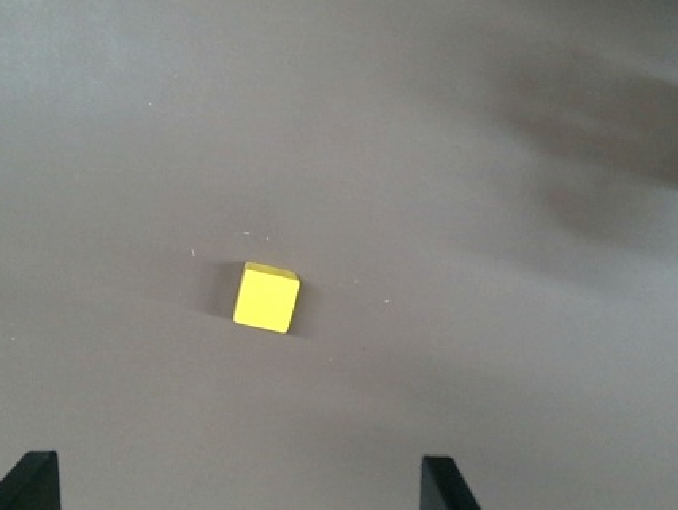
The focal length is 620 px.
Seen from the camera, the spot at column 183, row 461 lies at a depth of 61 cm.
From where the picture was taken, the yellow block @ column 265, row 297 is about 54 cm away.
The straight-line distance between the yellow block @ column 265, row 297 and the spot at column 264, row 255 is 6 cm.
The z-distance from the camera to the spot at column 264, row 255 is 59 cm.
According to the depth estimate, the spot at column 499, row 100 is 60 cm from the camera.
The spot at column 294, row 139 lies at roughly 58 cm from the camera.
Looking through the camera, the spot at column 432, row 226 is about 61 cm away.
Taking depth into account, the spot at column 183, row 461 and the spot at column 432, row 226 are 34 cm apart.
